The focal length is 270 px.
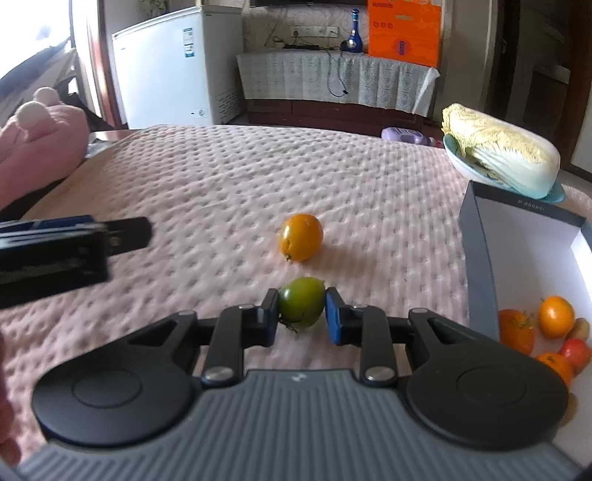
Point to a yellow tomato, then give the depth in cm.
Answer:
(300, 237), 20.0 cm

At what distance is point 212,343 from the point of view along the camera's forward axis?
6.7 centimetres

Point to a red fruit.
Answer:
(575, 353)

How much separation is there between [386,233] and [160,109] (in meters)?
1.932

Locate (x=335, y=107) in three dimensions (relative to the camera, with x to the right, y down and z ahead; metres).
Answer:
(0.214, -0.731, 1.554)

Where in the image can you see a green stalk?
[530, 321]

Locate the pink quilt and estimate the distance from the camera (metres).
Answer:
(222, 185), 0.299 metres

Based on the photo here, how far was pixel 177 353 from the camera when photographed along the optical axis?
62 mm

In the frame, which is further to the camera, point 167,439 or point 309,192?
point 309,192

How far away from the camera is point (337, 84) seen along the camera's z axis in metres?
1.459

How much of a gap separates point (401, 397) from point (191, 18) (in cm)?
180.2

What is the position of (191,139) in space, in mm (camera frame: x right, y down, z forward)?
(-180, -144, 411)

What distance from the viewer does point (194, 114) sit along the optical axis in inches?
63.04

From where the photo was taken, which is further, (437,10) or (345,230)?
(437,10)

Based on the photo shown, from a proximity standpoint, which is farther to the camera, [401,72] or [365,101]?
[365,101]

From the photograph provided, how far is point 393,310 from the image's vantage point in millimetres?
174

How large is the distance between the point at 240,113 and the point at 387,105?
1.095 m

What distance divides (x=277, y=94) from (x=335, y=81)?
39.3 cm

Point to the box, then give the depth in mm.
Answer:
(477, 259), 172 mm

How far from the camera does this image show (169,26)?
3.953ft

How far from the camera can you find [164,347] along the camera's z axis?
6.1 cm

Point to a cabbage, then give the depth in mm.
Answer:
[500,159], 280 mm

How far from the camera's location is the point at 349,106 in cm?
152.7
